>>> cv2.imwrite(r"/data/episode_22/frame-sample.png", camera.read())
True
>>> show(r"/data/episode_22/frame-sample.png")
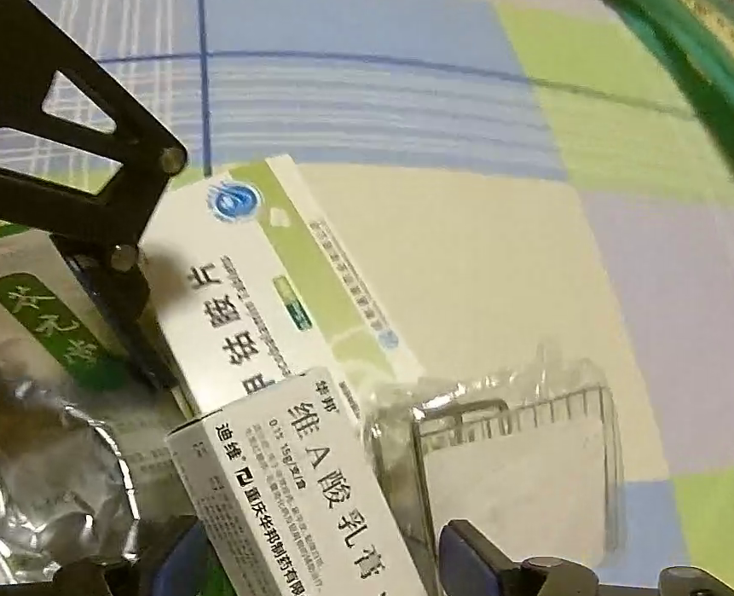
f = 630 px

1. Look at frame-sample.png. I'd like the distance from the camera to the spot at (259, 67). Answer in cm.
27.3 cm
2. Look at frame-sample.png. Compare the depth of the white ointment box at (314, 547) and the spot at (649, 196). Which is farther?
The spot at (649, 196)
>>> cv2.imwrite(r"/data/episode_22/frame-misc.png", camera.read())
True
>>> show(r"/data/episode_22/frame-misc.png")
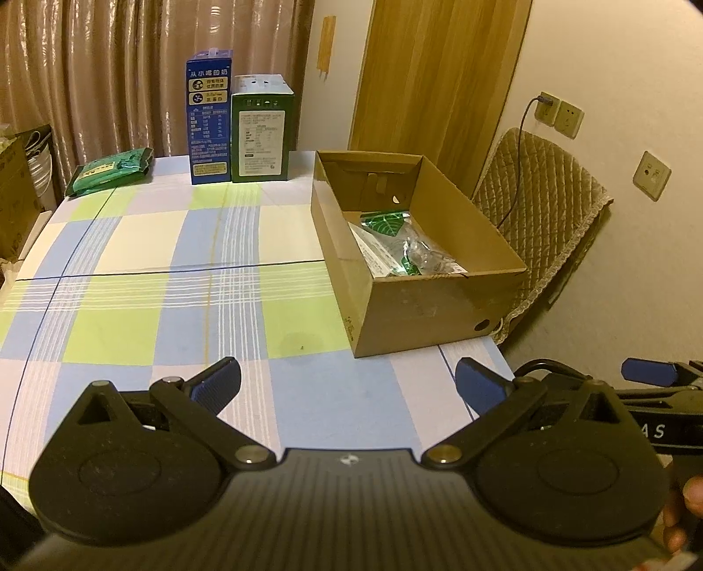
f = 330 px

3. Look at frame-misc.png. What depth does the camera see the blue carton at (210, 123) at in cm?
56.1 cm
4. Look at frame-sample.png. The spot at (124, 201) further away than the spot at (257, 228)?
No
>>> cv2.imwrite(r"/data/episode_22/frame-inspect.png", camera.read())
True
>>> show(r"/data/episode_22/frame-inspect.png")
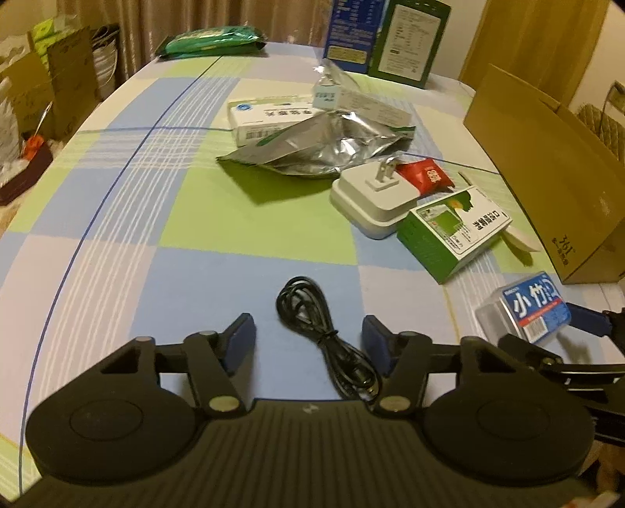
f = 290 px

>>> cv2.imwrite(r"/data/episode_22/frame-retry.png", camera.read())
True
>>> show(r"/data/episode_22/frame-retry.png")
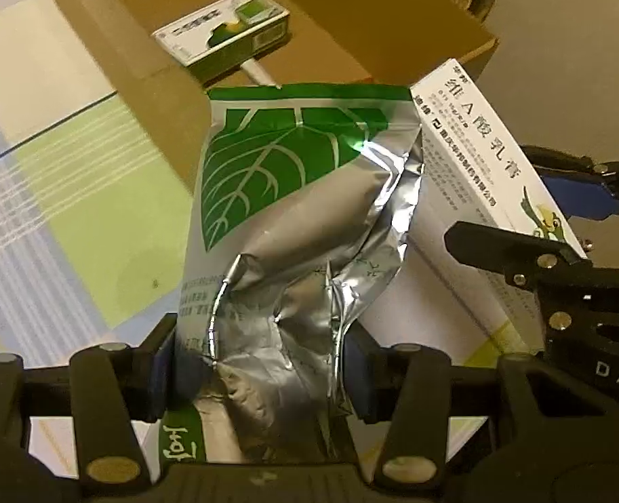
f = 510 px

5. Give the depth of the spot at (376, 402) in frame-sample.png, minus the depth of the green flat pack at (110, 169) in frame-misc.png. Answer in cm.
-36.4 cm
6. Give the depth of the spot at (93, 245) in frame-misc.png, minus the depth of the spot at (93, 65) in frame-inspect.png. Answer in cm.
-35.2 cm
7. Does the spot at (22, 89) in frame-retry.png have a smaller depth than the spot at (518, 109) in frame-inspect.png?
No
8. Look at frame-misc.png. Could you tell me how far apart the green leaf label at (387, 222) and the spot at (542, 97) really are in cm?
68.2 cm
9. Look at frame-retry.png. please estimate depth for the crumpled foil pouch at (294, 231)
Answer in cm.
12.6 cm
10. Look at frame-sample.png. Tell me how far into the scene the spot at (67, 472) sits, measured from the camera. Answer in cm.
17.0 cm
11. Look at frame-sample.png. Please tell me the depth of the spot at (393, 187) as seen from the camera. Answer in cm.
25.5 cm
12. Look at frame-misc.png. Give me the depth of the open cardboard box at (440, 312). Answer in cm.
36.9 cm
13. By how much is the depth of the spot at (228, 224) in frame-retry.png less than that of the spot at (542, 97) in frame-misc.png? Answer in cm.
57.7 cm
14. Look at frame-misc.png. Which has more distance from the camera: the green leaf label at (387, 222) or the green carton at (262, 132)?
The green carton
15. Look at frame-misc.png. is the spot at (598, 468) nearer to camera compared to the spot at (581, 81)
Yes
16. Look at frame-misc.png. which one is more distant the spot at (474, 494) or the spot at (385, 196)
The spot at (385, 196)
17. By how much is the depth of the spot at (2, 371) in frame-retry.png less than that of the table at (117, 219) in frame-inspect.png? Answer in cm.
12.3 cm
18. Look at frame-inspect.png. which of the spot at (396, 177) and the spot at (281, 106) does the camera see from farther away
The spot at (281, 106)
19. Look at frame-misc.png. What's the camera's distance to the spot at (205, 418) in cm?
7.1 cm
